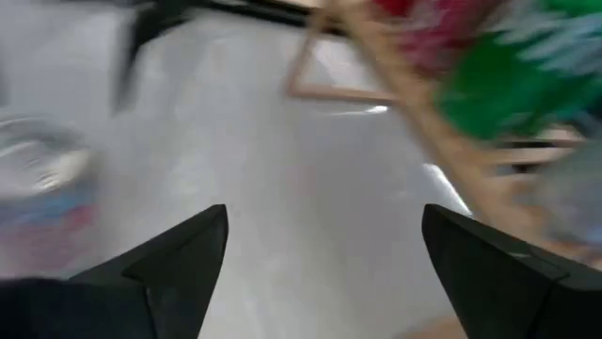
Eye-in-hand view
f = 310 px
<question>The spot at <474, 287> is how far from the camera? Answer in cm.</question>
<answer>8 cm</answer>
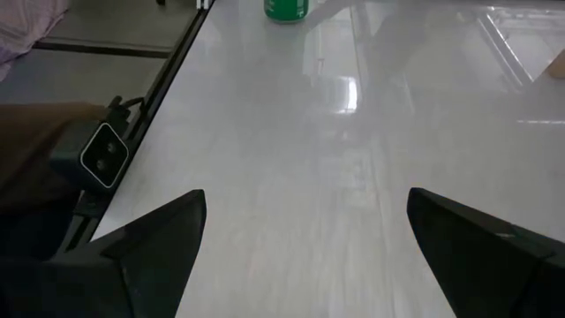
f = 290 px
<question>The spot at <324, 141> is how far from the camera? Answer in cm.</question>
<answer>29 cm</answer>
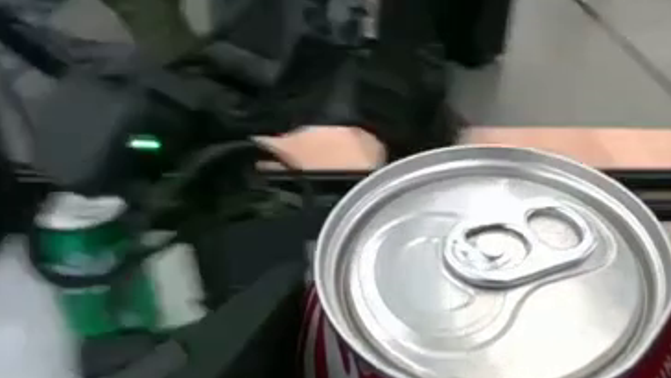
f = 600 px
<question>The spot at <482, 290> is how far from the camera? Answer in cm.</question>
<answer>9 cm</answer>
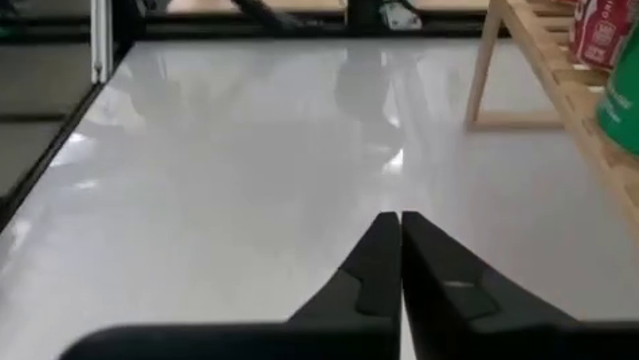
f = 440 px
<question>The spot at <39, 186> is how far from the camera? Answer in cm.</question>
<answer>48 cm</answer>
